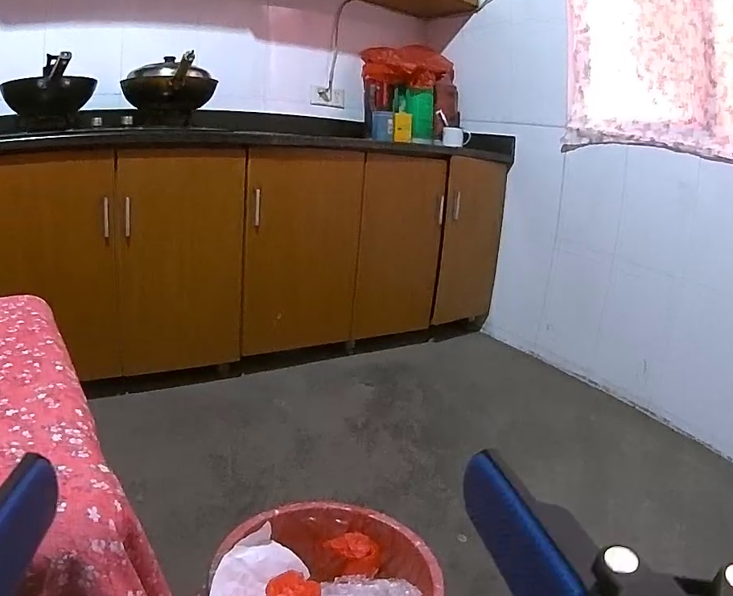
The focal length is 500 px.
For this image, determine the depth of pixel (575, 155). 175 cm.
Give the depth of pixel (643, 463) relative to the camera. 127 cm.
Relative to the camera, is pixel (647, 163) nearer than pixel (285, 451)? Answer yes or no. No.
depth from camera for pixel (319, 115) 207 cm.
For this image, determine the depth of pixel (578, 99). 171 cm.
